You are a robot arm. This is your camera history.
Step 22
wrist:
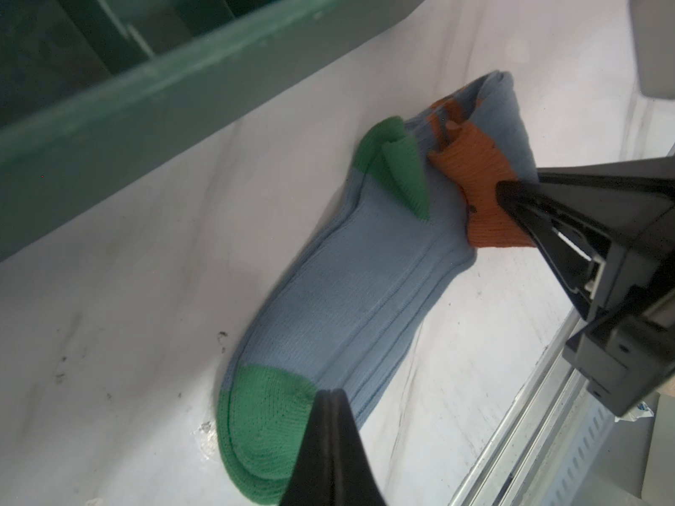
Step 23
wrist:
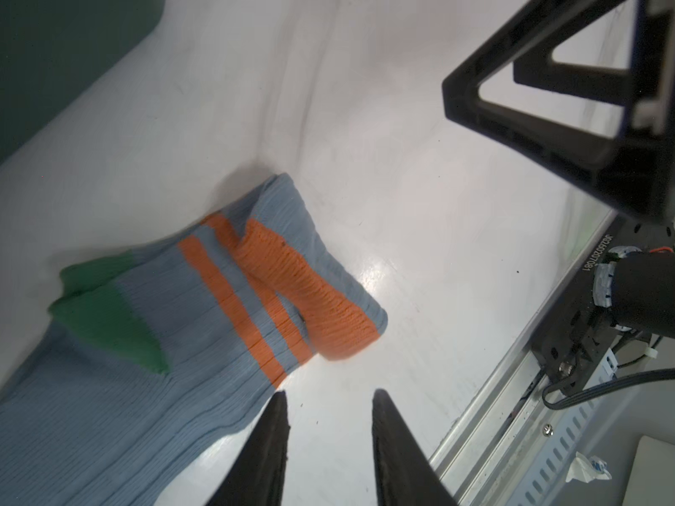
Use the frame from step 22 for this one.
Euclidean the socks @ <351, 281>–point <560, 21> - 30.0 cm
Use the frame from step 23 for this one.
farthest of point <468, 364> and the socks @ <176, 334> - point <468, 364>
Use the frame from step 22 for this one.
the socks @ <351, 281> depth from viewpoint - 15.6 cm
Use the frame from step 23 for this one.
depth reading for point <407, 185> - 18.8 cm
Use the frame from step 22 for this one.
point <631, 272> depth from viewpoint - 9.5 cm
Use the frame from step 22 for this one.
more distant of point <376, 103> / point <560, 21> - point <560, 21>
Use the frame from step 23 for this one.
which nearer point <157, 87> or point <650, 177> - point <650, 177>
